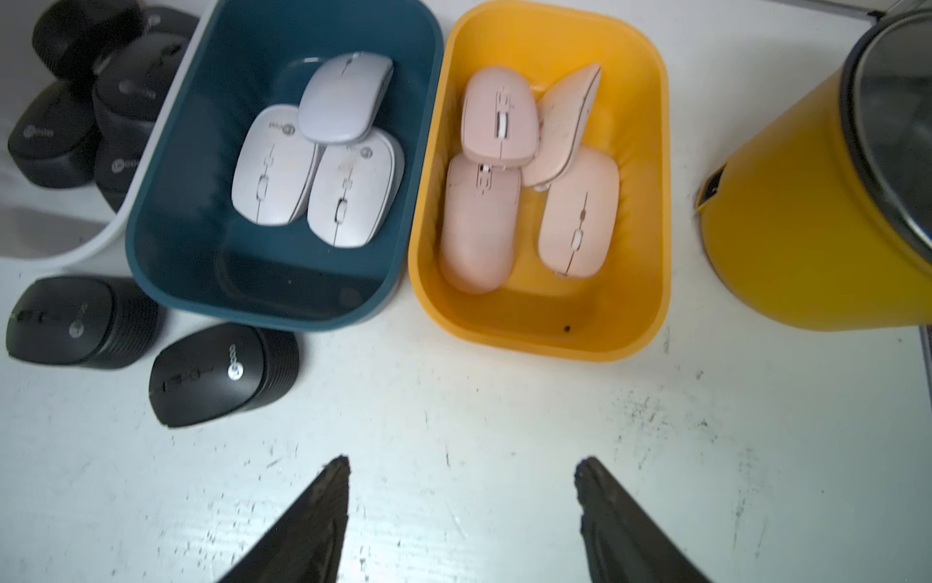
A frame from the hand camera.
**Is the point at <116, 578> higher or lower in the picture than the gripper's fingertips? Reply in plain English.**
In the picture, the point at <116, 578> appears lower than the gripper's fingertips.

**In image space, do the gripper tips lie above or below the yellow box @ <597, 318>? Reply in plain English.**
The gripper tips appear below the yellow box @ <597, 318> in the photo.

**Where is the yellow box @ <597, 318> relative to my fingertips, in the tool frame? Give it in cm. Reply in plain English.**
The hand-frame displacement from the fingertips to the yellow box @ <597, 318> is 10.3 centimeters right, 4.7 centimeters down and 15.7 centimeters forward.

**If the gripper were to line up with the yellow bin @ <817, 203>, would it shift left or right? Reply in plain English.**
From the hand's current position, the yellow bin @ <817, 203> is to the right.

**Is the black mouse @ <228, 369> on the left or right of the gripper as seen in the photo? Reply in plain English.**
With the gripper as reference, the black mouse @ <228, 369> sits to the left.

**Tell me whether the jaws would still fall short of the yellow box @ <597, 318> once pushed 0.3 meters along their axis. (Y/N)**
N

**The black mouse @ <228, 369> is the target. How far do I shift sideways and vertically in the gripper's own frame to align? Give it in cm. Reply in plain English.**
To center the black mouse @ <228, 369> on the tool axis, the gripper moves 15.4 centimeters left and 5.0 centimeters down.

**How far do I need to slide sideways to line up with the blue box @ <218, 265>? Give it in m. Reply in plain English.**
The off-center distance of the blue box @ <218, 265> from the gripper centerline is 0.188 meters left.

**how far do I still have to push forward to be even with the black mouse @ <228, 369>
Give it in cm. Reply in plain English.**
The gripper's remaining advance to be level with the black mouse @ <228, 369> is 10.3 centimeters.

